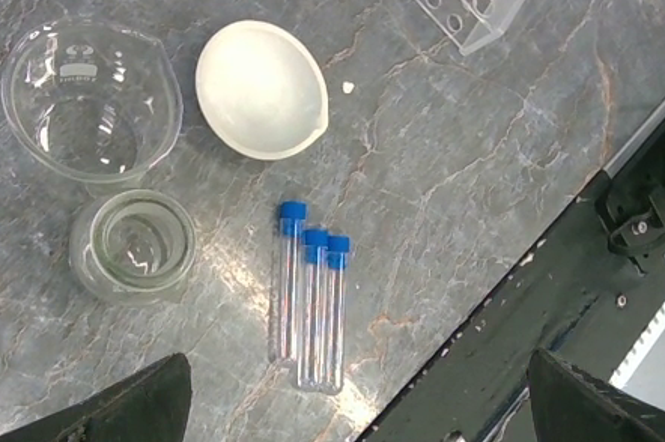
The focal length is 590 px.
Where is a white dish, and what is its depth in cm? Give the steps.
Pixel: (261, 87)
Endpoints: (228, 25), (292, 153)
Size in the image = √((292 - 228)² + (153 - 25)²) = 143 px
True size ≈ 6.5 cm
Distance from the camera = focal length × true size / size in the image = 590 × 6.5 / 143 = 26.8 cm
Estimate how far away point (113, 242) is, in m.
0.20
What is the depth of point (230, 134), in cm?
27.4
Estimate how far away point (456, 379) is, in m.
0.36
